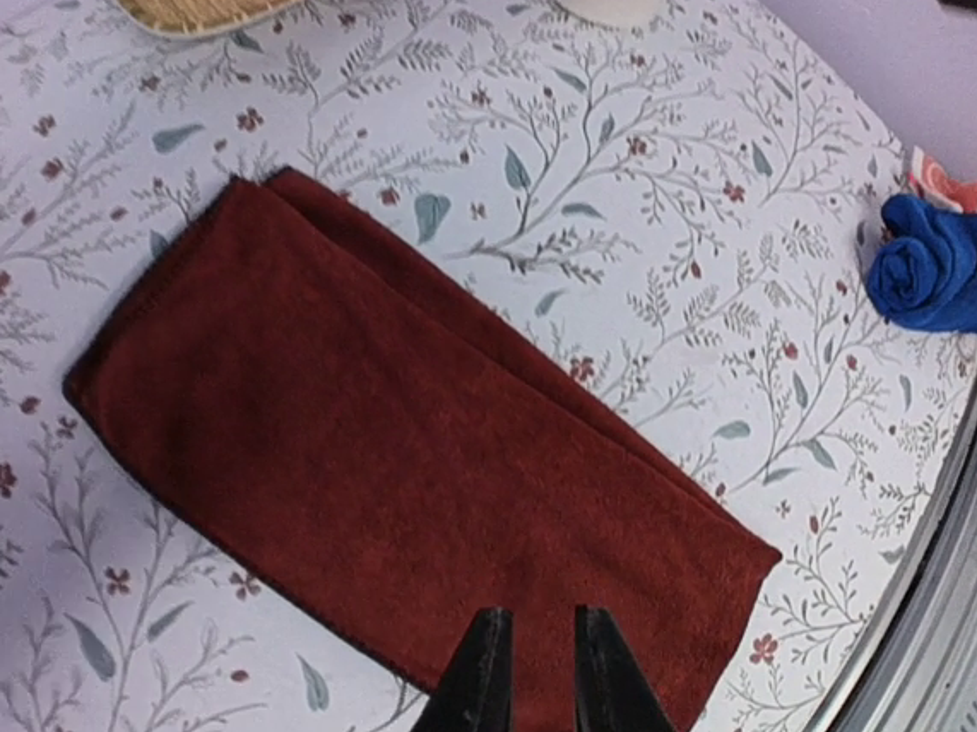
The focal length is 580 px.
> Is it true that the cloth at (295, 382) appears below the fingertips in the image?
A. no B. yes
A. no
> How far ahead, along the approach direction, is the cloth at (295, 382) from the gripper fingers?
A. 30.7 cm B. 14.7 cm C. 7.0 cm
B. 14.7 cm
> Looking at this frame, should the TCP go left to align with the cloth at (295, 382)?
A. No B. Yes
B. Yes
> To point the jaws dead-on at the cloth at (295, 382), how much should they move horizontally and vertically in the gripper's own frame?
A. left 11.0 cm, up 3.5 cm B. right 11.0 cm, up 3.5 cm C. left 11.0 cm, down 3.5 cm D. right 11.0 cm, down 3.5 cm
C. left 11.0 cm, down 3.5 cm
